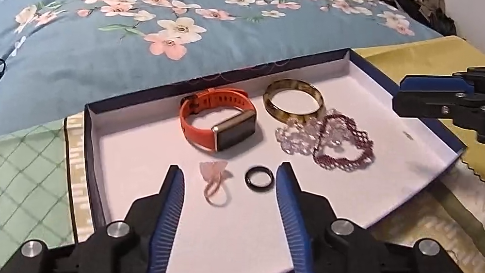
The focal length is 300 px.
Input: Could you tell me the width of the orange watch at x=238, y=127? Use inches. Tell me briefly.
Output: For the orange watch at x=238, y=127, the width is 2.6 inches.
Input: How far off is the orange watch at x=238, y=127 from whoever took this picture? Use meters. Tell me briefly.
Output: The orange watch at x=238, y=127 sits 0.240 meters from the camera.
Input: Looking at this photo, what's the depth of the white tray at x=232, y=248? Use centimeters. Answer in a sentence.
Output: From the viewpoint of this photo, the white tray at x=232, y=248 is 17.6 centimeters away.
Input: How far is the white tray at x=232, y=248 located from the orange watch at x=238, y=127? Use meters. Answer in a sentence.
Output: The actual distance between the white tray at x=232, y=248 and the orange watch at x=238, y=127 is close to 0.097 meters.
